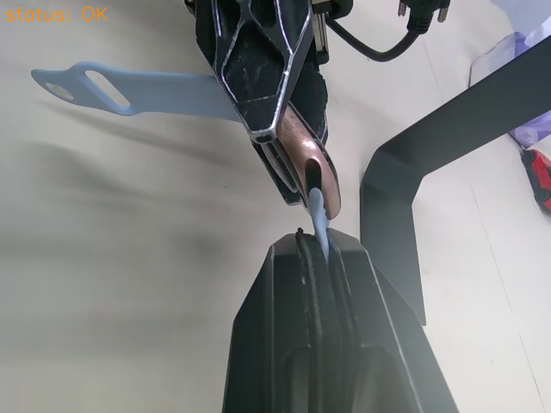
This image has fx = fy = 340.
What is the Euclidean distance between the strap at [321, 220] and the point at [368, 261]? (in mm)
14 millimetres.
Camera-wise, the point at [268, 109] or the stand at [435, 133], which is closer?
The point at [268, 109].
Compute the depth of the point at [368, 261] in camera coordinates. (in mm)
72 millimetres.
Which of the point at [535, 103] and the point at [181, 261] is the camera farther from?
The point at [535, 103].
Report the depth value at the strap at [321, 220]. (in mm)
79 millimetres.
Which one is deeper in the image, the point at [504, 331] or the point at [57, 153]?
The point at [504, 331].
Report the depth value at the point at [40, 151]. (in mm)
140 millimetres.
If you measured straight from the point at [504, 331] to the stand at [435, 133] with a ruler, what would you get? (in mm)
173 millimetres.
